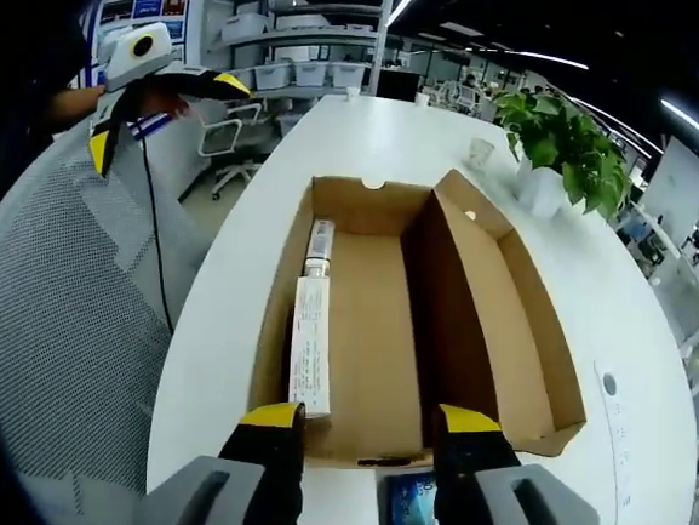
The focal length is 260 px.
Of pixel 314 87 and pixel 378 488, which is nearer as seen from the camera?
pixel 378 488

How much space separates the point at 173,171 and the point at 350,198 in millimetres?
1997

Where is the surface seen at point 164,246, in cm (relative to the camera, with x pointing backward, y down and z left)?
(-26.4, -2.6, 23.7)

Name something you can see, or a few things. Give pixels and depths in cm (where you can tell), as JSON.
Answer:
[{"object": "white paper strip", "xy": [310, 346], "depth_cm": 17.5}, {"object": "box", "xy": [371, 327], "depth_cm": 25.9}, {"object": "grey mesh chair", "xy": [67, 315]}, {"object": "white card", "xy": [620, 451]}]

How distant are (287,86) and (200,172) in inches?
42.95

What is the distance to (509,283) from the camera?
0.289 metres

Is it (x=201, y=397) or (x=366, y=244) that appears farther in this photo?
(x=366, y=244)

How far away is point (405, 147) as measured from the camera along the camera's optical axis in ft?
2.155

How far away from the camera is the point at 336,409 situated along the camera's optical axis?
0.198 meters

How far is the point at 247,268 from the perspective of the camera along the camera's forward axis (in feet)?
1.006

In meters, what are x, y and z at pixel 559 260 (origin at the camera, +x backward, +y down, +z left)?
(-0.383, -0.016, -0.413)

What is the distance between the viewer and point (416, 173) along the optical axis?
0.535 metres

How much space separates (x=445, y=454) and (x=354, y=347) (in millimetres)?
183

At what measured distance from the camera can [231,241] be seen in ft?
1.117

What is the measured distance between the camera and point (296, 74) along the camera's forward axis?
6.301ft

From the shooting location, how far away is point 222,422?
177 millimetres

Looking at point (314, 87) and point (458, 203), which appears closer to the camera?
point (458, 203)

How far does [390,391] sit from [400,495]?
0.332 feet
